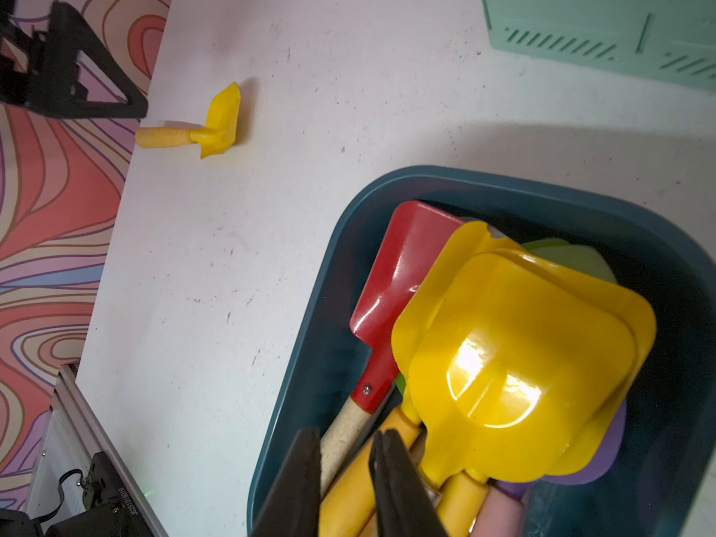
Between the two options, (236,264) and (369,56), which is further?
(236,264)

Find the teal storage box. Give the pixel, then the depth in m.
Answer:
(698, 300), 0.107 m

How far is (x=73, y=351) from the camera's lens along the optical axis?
554 mm

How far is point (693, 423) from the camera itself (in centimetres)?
10.2

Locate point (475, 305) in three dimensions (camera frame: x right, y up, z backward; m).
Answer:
(0.054, -0.016, -0.146)

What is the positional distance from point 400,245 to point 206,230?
10.71 inches

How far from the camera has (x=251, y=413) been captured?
29.5 centimetres

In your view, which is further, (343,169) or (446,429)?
(343,169)

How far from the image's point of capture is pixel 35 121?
1.478 feet

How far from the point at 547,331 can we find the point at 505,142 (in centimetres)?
12.4

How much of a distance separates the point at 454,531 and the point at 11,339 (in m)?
0.68

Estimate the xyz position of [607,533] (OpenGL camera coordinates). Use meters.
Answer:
(0.099, -0.098, -0.126)

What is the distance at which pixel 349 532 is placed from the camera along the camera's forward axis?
162 millimetres

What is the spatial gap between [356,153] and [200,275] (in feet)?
0.75

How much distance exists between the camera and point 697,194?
154mm

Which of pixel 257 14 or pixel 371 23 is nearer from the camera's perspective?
pixel 371 23

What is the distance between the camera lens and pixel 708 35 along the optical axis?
0.439ft

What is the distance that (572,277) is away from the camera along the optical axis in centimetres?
12.9
